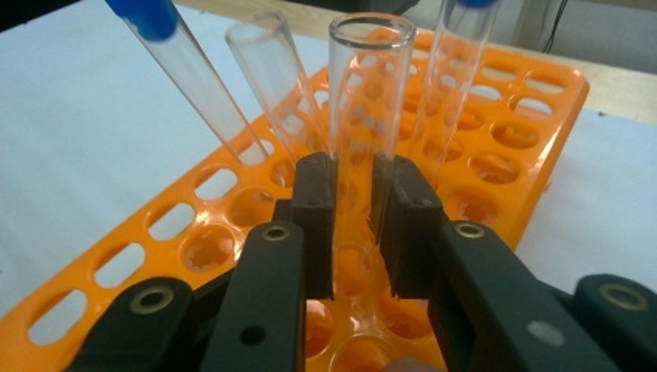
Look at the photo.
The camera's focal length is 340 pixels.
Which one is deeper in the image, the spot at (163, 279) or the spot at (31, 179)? It's the spot at (31, 179).
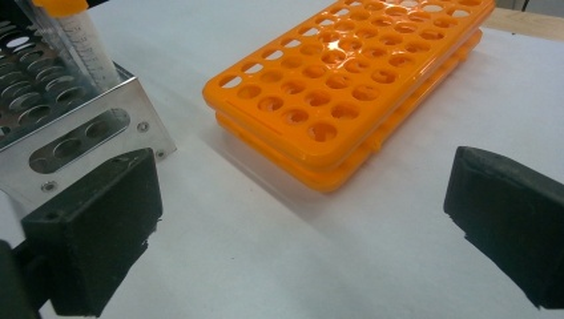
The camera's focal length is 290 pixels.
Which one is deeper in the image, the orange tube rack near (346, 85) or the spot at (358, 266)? It's the orange tube rack near (346, 85).
